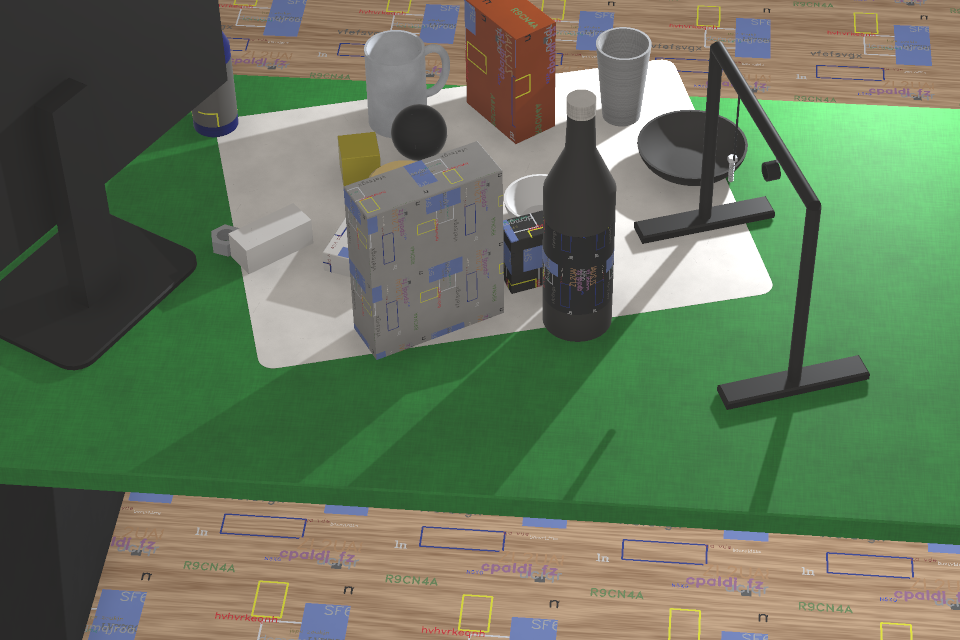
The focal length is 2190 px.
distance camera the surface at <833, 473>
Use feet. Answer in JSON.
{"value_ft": 7.3}
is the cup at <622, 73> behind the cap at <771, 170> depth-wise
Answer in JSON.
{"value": true}
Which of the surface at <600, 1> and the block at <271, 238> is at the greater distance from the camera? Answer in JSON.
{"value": "surface at <600, 1>"}
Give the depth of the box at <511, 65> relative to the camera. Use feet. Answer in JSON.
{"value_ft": 8.3}
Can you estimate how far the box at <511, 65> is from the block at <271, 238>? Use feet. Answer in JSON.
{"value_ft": 1.2}
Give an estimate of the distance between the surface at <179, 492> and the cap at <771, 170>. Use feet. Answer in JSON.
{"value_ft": 2.3}
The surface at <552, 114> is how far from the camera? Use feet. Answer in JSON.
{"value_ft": 8.6}
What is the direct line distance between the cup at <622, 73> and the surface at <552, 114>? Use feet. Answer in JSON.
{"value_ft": 0.3}
